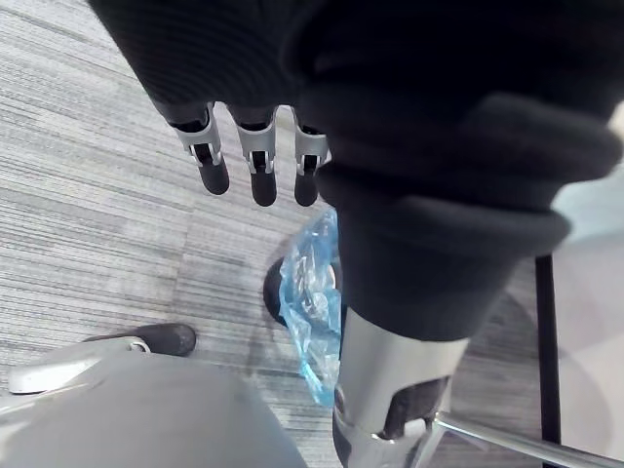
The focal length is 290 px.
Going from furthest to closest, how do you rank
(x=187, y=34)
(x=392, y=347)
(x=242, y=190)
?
(x=242, y=190)
(x=392, y=347)
(x=187, y=34)

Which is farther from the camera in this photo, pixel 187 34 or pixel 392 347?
pixel 392 347

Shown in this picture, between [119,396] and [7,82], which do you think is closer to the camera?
[119,396]

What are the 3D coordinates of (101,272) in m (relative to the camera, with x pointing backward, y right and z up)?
(-0.487, -0.358, -0.050)

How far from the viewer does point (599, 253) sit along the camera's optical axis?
2.817ft

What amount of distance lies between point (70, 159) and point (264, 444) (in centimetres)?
56.5

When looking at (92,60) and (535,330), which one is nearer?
(92,60)

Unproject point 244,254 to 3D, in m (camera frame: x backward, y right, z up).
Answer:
(-0.591, -0.151, -0.026)

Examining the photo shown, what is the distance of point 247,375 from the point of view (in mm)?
553

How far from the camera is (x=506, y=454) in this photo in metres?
0.779

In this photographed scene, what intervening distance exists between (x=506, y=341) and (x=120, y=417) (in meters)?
0.980

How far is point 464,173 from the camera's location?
0.049 m

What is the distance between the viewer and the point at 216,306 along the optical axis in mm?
552

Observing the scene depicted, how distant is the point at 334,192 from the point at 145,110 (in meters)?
0.643

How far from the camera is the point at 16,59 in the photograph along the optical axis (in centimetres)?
48.6

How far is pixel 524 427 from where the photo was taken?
2.725 feet

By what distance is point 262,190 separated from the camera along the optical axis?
0.181 meters

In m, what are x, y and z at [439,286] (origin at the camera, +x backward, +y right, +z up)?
(-0.065, 0.026, -0.010)

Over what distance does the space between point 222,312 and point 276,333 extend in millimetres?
114

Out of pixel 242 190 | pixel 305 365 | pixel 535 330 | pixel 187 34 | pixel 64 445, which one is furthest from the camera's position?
pixel 535 330

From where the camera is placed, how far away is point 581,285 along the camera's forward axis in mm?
884

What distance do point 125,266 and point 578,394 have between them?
1175 millimetres

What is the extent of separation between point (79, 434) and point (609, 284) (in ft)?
3.758
